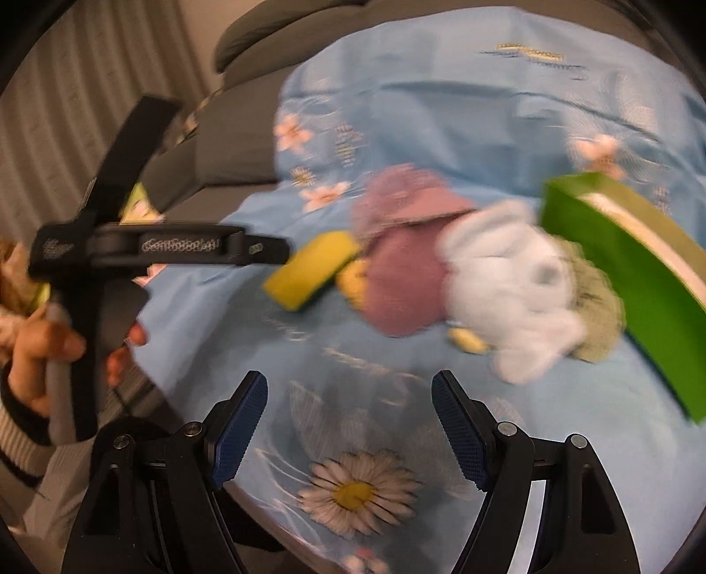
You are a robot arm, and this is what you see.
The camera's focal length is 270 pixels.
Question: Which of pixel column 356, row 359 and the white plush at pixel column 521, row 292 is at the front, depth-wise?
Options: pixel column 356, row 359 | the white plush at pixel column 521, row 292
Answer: the white plush at pixel column 521, row 292

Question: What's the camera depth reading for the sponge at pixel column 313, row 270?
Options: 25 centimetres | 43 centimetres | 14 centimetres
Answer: 25 centimetres

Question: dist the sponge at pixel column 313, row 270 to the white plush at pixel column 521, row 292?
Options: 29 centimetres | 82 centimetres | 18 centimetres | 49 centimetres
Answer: 18 centimetres

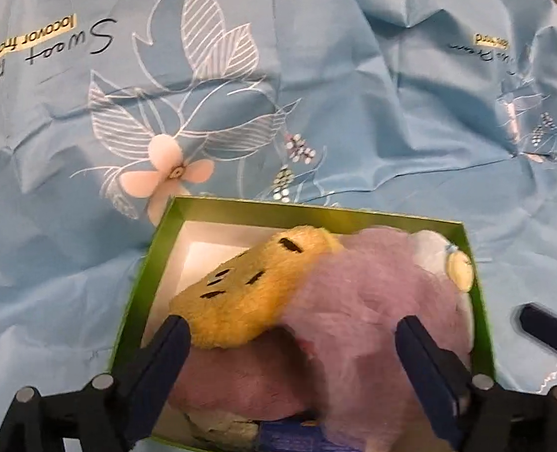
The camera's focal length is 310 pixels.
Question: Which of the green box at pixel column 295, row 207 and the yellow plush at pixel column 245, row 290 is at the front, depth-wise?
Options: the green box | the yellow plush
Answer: the yellow plush

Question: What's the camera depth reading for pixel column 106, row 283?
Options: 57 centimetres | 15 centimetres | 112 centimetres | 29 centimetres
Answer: 29 centimetres

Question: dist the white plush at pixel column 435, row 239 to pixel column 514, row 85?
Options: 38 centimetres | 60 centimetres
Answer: 38 centimetres

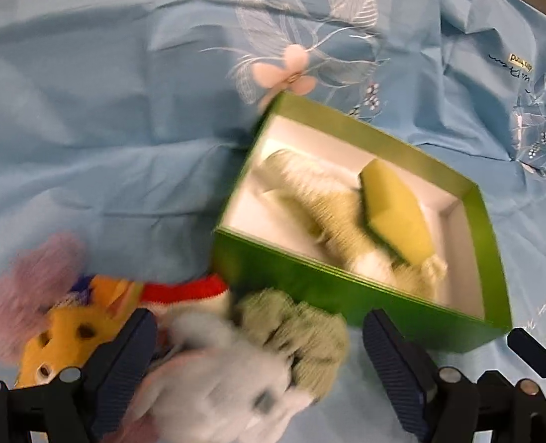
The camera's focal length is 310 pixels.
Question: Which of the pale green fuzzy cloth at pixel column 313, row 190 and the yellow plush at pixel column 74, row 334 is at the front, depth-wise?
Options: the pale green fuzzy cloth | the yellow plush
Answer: the yellow plush

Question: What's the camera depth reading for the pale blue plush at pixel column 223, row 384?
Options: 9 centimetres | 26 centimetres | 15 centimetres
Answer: 15 centimetres

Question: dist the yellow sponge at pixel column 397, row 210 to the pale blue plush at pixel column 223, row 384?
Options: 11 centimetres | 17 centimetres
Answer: 17 centimetres

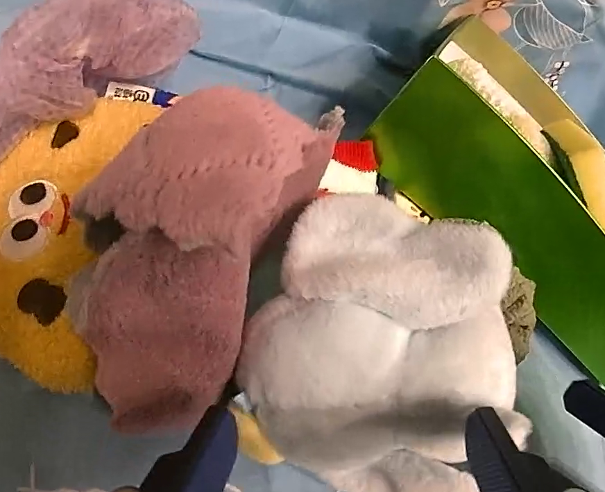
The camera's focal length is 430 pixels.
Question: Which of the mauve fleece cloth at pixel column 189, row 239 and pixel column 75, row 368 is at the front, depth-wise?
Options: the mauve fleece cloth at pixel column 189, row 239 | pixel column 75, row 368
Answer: the mauve fleece cloth at pixel column 189, row 239

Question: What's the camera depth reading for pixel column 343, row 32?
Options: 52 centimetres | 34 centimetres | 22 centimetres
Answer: 34 centimetres

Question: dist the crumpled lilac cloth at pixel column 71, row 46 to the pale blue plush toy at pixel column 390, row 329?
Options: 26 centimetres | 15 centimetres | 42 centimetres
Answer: 15 centimetres

